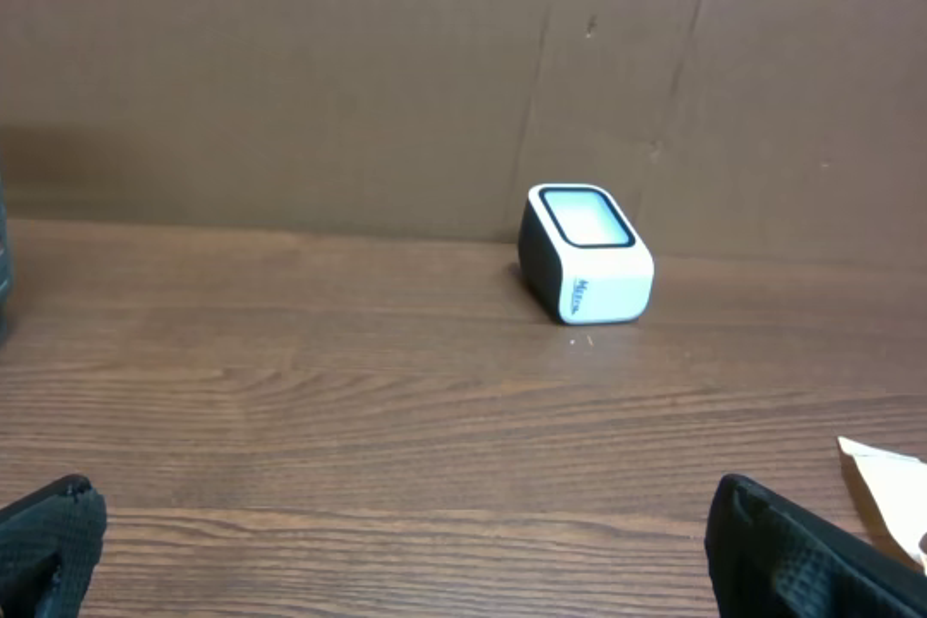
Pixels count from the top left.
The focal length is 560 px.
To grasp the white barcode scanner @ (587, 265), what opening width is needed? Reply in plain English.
I'd say 11.7 cm.

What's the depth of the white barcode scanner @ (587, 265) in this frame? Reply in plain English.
Around 47.0 cm.

